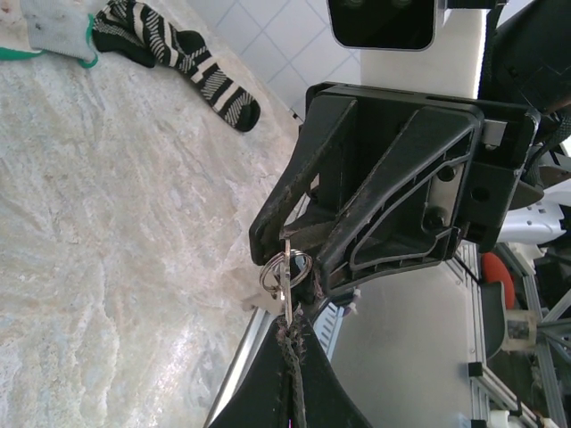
So how far away from us is the spot at pixel (199, 286) in this picture?
Answer:
374 millimeters
Between the spot at pixel (268, 118) and the spot at pixel (199, 286), what's the distance?
Answer:
313 millimeters
Could you tell me how far apart the spot at pixel (54, 167) and the spot at pixel (260, 185) really are?
Answer:
252 millimeters
Could you tell me how far apart the spot at pixel (209, 131) and the spot at pixel (296, 360) really are?
Answer:
437 millimeters
Could you check if the spot at pixel (368, 101) is closer to the camera than 350 millimeters? Answer yes or no.
Answer:
Yes
